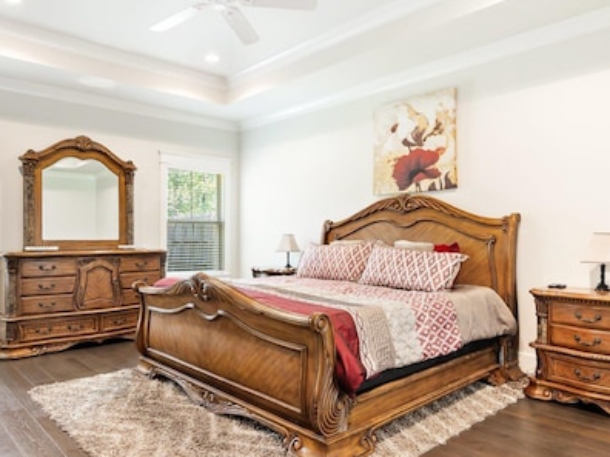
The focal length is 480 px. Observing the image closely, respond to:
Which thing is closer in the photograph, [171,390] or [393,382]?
[393,382]

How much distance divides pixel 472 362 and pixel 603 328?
2.83 feet

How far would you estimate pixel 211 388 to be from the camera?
298 cm

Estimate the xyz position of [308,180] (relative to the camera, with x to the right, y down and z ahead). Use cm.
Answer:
(4, -57, 572)

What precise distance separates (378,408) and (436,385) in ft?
2.26

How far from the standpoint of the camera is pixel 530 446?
2.60 m

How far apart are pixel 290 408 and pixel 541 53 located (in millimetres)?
3374

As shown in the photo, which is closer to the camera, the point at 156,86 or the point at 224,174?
the point at 156,86

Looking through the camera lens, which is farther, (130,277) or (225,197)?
(225,197)

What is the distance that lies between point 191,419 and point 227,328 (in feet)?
1.94

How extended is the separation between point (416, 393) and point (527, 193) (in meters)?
2.01

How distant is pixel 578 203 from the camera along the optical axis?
3683 mm

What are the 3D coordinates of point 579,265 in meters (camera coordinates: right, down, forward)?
(2.05, 0.28, 3.65)

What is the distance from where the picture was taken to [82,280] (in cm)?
470

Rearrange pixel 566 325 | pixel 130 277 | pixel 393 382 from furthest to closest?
1. pixel 130 277
2. pixel 566 325
3. pixel 393 382

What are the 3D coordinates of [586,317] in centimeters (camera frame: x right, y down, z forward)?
(182, 59, 316)

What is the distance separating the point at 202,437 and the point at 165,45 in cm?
369

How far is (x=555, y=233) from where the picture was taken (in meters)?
3.79

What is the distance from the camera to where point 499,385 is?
3.64 m

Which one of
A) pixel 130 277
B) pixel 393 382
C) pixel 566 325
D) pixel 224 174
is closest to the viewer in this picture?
pixel 393 382

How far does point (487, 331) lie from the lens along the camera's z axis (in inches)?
138

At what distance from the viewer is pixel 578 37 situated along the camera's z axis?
3.71m

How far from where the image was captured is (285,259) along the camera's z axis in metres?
5.96
